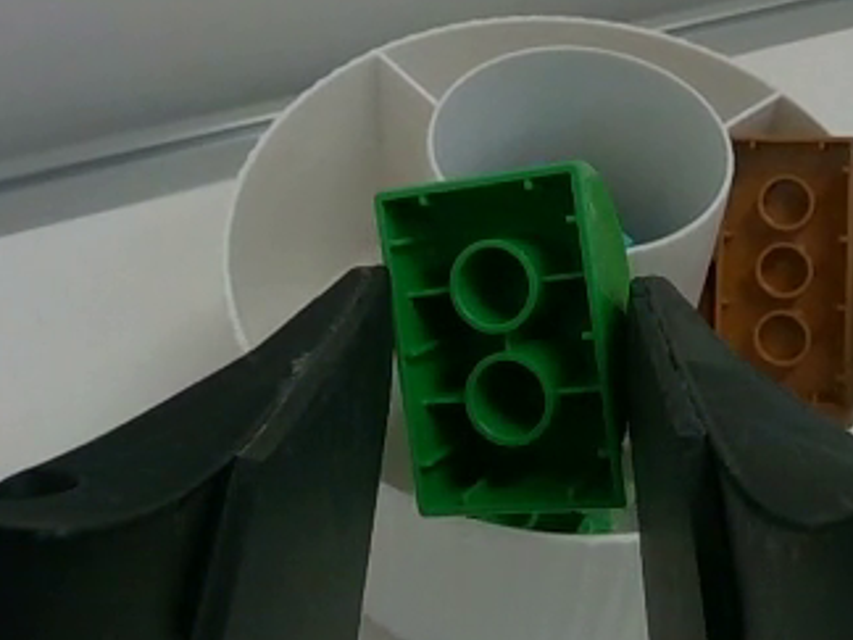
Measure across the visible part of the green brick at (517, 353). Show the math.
Real size ≈ 4.6 cm
Edges: (493, 178), (540, 512)
Size in the image = √((540 - 493)² + (512 - 178)²) = 337 px
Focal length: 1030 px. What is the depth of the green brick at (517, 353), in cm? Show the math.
Depth = focal length · real size / size in the image = 1030 · 4.6 / 337 = 14.1 cm
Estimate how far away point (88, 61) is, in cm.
38.8
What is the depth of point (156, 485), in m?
0.075
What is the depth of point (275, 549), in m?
0.085
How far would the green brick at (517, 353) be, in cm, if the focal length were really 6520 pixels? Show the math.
Depth = focal length · real size / size in the image = 6520 · 4.6 / 337 = 89.0 cm
